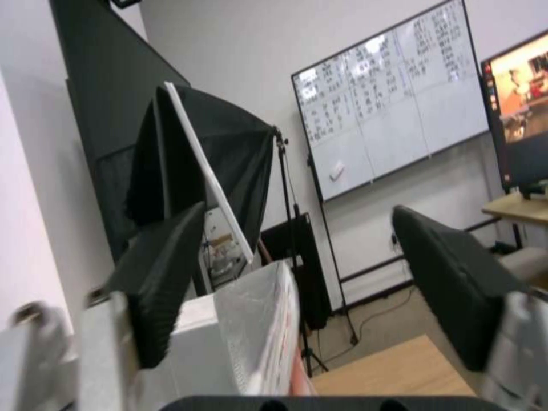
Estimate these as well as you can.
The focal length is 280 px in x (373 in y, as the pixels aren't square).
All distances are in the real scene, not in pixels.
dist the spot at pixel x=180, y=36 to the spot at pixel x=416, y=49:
85.6 in
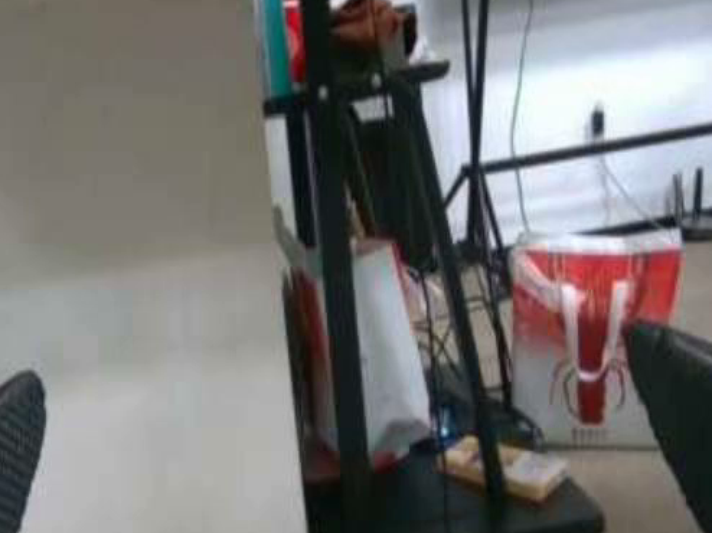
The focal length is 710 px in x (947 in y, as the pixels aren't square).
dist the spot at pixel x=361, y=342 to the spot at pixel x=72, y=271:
17.9 in
